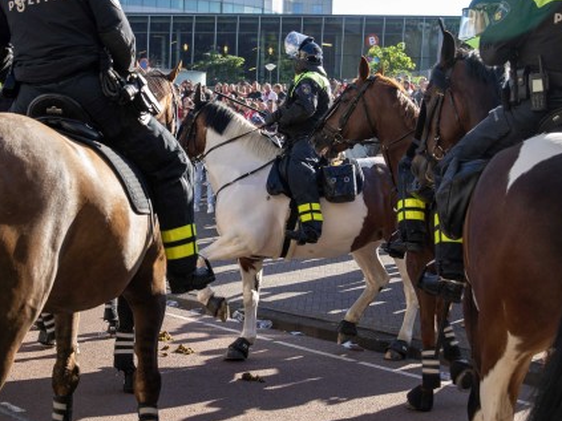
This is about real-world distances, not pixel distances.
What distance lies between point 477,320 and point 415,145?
2.23 metres

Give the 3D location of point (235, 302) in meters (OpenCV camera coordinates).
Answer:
(-0.54, 1.09, 11.33)

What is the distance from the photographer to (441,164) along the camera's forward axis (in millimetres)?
5235

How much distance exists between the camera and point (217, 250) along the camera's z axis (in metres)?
8.93

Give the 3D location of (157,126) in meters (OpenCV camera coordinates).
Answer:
(-0.67, -0.45, 5.08)

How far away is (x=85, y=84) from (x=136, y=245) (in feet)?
2.92

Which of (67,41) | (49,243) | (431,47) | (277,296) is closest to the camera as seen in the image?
(49,243)

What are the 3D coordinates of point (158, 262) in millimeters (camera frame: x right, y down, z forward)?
(-666, 281, 5143)

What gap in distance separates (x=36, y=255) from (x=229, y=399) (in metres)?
3.75

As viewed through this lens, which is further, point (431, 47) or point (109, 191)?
point (431, 47)

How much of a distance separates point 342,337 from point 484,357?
5339 millimetres

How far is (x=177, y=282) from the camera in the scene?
5333 millimetres

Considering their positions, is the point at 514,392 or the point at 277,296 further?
the point at 277,296

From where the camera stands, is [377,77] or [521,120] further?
[377,77]

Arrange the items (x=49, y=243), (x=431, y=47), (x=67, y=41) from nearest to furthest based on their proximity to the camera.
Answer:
(x=49, y=243) < (x=67, y=41) < (x=431, y=47)

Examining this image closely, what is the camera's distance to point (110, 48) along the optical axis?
485cm

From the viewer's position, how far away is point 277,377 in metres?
8.11

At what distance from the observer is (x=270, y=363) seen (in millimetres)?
8680

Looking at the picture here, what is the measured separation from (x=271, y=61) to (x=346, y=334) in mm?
58061

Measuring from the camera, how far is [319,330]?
1007cm

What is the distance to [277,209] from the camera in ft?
29.8

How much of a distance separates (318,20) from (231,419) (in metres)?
61.5

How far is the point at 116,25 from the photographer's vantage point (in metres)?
4.79
